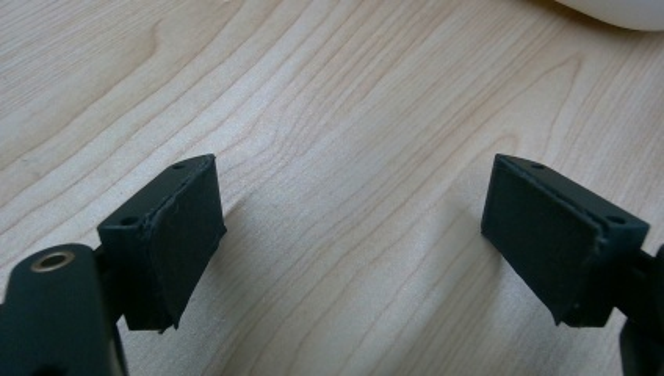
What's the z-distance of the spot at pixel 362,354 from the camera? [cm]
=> The depth is 10.7 centimetres.
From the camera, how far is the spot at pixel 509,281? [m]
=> It's roughly 0.117 metres from the lens.
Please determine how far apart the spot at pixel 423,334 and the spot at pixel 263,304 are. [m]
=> Roughly 0.053 metres.
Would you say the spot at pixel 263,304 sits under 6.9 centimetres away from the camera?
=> No.
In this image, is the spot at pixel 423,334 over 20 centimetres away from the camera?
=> No.
